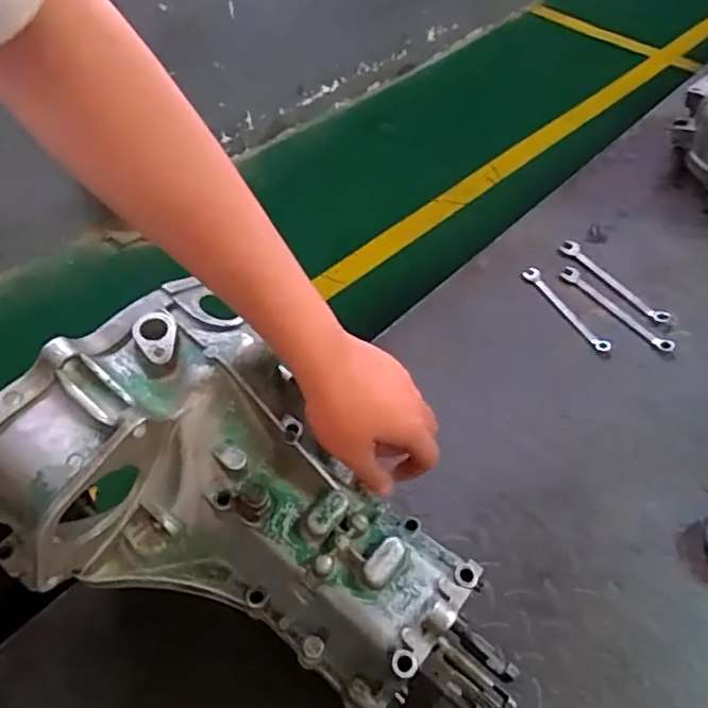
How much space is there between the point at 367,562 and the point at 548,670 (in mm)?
245

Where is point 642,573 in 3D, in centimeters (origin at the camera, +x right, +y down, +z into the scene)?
(27.2, 20.7, 58.5)

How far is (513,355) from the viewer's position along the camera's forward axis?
2.411 feet

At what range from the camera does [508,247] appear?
855mm

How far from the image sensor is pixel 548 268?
825 mm

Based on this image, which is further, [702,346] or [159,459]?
[702,346]

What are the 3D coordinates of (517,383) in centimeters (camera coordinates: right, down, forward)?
(18.8, 3.4, 71.4)

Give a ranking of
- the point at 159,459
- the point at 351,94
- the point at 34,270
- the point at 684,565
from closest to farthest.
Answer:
1. the point at 159,459
2. the point at 684,565
3. the point at 34,270
4. the point at 351,94

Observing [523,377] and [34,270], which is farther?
[34,270]

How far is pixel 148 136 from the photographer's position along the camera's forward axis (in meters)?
0.32

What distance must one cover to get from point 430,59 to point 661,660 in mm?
2400

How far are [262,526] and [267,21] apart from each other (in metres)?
1.89

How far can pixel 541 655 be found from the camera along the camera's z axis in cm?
54.2

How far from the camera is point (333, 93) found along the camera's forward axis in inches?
86.23

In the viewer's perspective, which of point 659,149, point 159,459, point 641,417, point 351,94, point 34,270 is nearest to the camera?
point 159,459

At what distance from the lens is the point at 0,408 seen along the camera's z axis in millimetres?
378

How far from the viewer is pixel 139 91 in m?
0.31

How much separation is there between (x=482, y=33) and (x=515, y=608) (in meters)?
2.51

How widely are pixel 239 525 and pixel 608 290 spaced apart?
1.944 feet

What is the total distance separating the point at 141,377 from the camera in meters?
0.41

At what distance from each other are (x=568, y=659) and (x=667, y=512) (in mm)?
185

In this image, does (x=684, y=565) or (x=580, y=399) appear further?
(x=580, y=399)

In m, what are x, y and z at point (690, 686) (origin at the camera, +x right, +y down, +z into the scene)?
(0.280, 0.277, 0.517)
